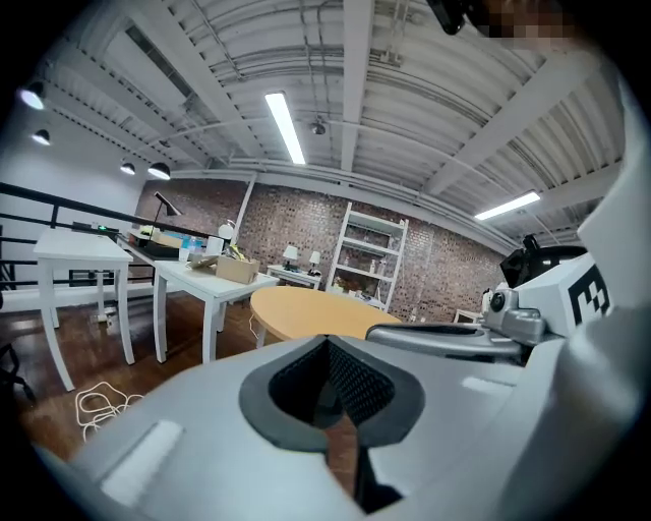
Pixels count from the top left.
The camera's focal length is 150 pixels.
pixel <337, 175> / pixel <307, 238> distance (centimetres) = 130
farther target (pixel <392, 288>, pixel <182, 241>) = pixel <392, 288>
pixel <333, 216> depth from viewpoint (centimetres) = 293
nearest pick (pixel <263, 253>, pixel <337, 175>) = pixel <337, 175>
pixel <307, 238> depth (centimetres) = 294
distance from camera to pixel <315, 271> (centimetres) = 263
d(pixel <392, 288>, pixel <315, 271>) (centimetres) = 127
